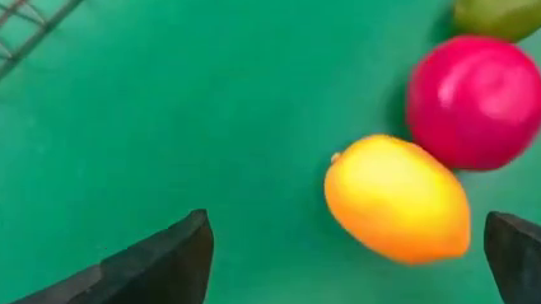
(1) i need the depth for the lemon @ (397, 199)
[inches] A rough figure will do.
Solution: 7 inches
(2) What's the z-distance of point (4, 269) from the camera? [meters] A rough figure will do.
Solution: 0.25 meters
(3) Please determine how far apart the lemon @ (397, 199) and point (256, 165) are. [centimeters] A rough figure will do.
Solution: 9 centimeters
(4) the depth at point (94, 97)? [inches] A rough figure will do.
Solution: 10 inches
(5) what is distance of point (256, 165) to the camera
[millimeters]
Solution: 236 millimeters
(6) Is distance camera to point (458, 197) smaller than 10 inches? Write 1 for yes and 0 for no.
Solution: 1
